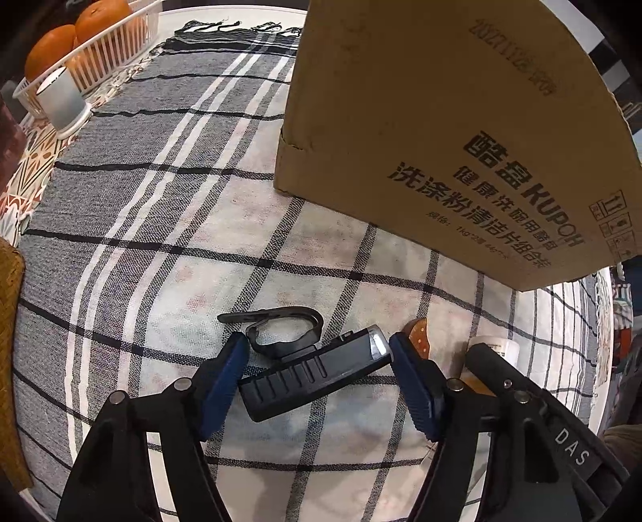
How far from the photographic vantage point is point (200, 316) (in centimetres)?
11.7

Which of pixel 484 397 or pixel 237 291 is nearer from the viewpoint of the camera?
pixel 484 397

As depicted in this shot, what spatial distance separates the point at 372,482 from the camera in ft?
0.37

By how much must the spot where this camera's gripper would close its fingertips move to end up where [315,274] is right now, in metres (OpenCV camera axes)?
(-0.001, -0.034, 0.006)

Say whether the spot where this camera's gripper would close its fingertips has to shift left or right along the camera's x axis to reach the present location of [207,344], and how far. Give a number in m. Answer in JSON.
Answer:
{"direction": "left", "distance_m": 0.057}

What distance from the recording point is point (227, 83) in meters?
0.16

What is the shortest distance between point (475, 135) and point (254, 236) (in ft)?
0.39

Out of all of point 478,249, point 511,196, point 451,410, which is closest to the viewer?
point 451,410

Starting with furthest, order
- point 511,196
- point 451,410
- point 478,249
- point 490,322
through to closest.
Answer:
point 490,322, point 478,249, point 511,196, point 451,410

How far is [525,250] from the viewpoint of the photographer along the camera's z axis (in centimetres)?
11.3

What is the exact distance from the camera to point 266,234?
0.444ft

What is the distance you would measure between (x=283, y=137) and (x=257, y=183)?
0.171 ft

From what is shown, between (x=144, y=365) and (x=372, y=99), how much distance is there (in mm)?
160

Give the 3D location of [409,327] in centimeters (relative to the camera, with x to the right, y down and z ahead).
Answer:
(5.4, 3.2, 13.6)

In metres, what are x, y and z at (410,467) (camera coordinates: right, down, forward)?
(0.062, 0.131, 0.119)

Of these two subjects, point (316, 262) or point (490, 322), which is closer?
point (316, 262)

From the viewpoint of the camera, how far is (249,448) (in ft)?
0.35

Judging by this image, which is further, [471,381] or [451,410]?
[471,381]

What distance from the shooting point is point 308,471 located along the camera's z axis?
0.355 feet

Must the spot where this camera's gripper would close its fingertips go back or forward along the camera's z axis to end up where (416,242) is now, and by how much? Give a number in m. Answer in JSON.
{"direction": "forward", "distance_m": 0.023}

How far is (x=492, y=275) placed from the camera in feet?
0.53

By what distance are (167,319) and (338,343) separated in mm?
90

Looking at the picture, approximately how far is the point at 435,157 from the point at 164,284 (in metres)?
0.14

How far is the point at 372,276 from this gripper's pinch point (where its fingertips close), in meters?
0.05

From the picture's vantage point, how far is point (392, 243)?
152 mm

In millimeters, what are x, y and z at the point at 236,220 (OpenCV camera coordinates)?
(-47, -30, 133)

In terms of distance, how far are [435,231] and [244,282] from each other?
0.369 ft
